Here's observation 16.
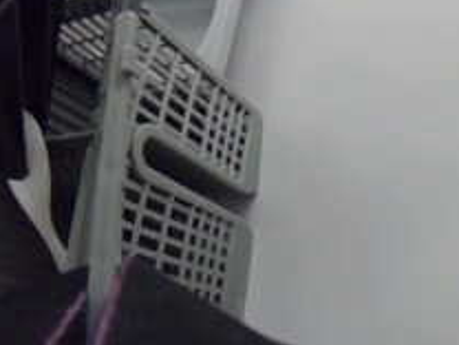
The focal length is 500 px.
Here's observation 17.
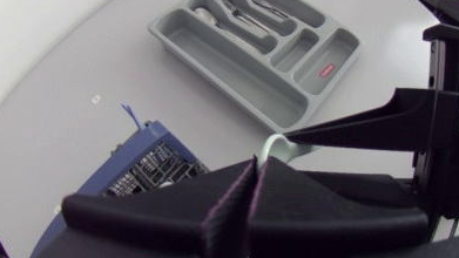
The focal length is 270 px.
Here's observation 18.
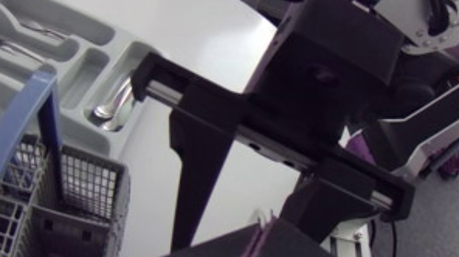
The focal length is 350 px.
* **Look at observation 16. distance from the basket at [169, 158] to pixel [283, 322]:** 0.093 m
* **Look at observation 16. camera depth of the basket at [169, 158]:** 0.189 m
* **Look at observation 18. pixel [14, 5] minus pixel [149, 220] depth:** 0.115 m
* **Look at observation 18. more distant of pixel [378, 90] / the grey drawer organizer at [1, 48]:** the grey drawer organizer at [1, 48]
